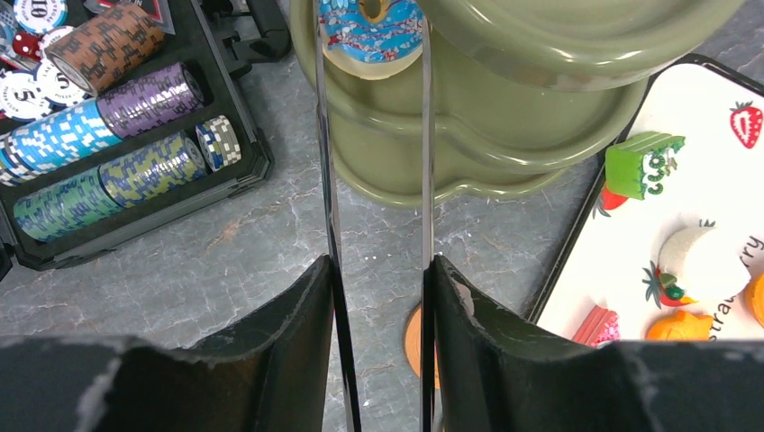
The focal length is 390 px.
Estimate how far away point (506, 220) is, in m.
0.361
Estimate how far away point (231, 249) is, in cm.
35.5
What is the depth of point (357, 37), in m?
0.201
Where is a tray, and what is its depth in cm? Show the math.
Pixel: (200, 49)
Opposite edges: (53, 267), (247, 59)
Apparent size = sqrt((247 - 53)^2 + (267 - 59)^2) = 284 px
Physical size: about 22.6 cm
Depth = focal length * physical size / apparent size = 390 * 22.6 / 284 = 31.0 cm
